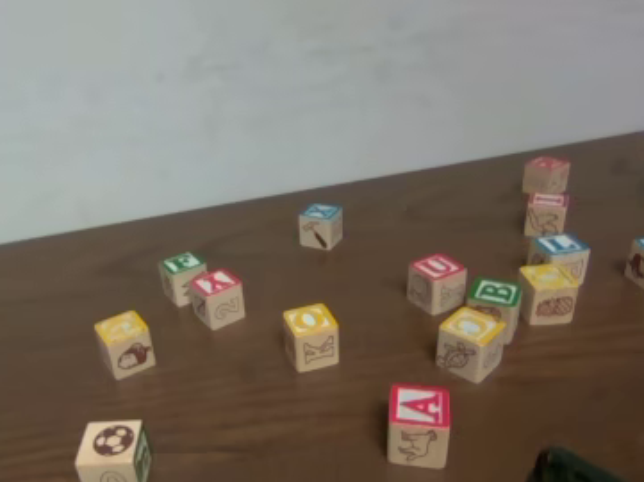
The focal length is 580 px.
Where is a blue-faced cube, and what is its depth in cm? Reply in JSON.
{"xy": [320, 220], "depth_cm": 51.2}
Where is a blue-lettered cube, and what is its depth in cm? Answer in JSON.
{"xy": [559, 249], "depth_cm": 42.3}
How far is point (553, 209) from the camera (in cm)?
48.1
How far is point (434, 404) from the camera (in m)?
0.302
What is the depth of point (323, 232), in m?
0.516
